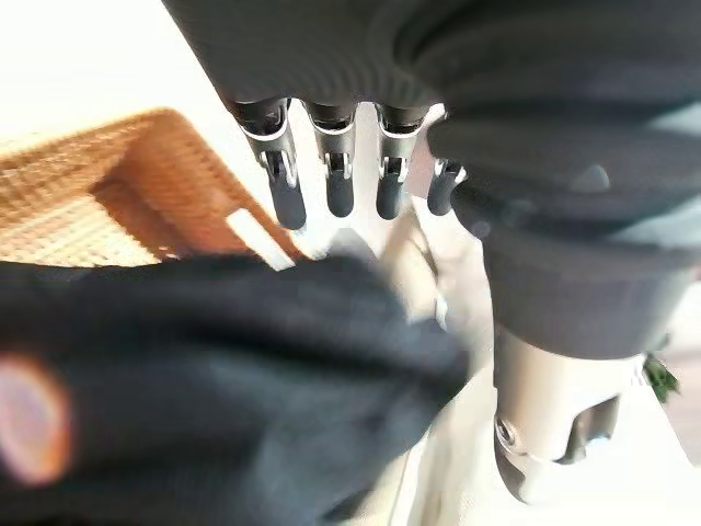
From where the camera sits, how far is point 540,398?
0.085 m

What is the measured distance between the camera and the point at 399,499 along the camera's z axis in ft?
0.959

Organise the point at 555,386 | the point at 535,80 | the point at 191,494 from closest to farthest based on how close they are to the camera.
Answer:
the point at 535,80, the point at 555,386, the point at 191,494

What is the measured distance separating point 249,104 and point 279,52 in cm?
3.3

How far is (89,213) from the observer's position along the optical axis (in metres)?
0.288

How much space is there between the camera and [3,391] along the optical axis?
0.116 metres

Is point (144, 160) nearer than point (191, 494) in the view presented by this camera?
No

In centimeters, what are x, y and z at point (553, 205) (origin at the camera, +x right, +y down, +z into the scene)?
(2.6, -1.0, 4.5)

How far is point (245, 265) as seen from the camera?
148 millimetres

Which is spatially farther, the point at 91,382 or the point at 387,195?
the point at 387,195

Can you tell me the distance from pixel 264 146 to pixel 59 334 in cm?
10.3

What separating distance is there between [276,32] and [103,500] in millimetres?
135

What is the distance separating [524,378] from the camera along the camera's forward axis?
7.5 centimetres

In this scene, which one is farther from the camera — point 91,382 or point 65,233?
point 65,233

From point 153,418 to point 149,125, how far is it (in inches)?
9.87

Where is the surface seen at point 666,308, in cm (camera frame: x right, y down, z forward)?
(4.5, 0.4, 5.0)

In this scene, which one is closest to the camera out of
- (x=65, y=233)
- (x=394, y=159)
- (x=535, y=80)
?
(x=535, y=80)

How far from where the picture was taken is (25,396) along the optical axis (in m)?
0.116

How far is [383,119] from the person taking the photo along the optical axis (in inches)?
5.20

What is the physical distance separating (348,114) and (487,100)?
9.9 cm

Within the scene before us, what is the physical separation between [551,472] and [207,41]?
147 millimetres

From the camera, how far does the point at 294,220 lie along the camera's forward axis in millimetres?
163

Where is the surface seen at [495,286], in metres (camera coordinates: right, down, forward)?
(0.026, 0.001, 0.065)
